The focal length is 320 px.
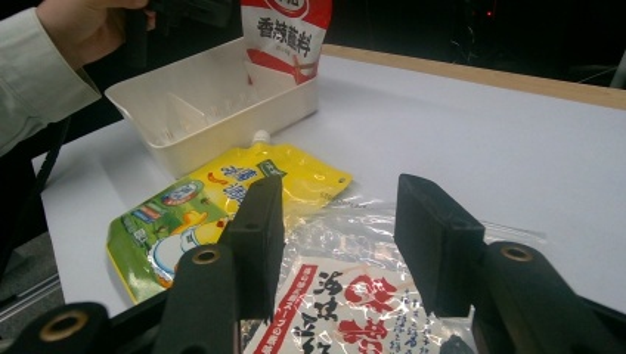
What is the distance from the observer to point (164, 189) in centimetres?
33.1

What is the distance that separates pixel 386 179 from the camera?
1.007 ft

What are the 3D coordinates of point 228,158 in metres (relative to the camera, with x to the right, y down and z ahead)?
(-0.095, -0.021, 0.360)

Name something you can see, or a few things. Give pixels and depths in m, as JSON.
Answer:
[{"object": "white plastic bin", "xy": [183, 151], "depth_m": 0.338}, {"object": "yellow spouted pouch", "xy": [222, 192], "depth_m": 0.301}]

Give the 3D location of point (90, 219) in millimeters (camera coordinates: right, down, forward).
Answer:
(-235, 45, 338)

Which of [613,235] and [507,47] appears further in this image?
[507,47]

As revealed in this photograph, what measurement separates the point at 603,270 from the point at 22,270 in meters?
1.77

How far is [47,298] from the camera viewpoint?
1.16 m

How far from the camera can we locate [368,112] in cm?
41.5

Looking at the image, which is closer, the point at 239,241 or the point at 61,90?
the point at 239,241

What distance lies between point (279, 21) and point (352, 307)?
37.0 centimetres

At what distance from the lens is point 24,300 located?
46.17 inches

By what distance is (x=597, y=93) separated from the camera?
1.285 feet

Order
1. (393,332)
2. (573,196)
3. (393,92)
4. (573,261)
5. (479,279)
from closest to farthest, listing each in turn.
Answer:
1. (479,279)
2. (393,332)
3. (573,261)
4. (573,196)
5. (393,92)

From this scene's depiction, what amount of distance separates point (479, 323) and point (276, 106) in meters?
0.35

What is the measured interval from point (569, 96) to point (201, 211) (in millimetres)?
452

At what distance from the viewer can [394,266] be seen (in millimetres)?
211

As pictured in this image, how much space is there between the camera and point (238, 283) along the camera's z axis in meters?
0.07
